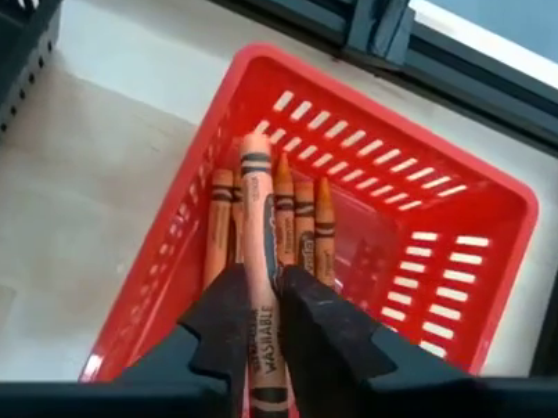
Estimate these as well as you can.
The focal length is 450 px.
What's the distance from my viewpoint to the spot at 79,371, in centimeters? Format: JSON

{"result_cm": 17}

How far from the camera would you say the spot at 363,265 is, in centimeters? Format: JSON

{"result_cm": 20}

How far is the spot at 413,2 beyond the spot at 123,68 as seen from the camera, in centimeters? Format: JSON

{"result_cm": 3}

Tell me the distance from the camera to the spot at 495,152. [centimeters] Format: JSON

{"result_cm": 23}

In this picture, how far from the camera is the spot at 137,11, in centimeters? Format: JSON

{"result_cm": 19}

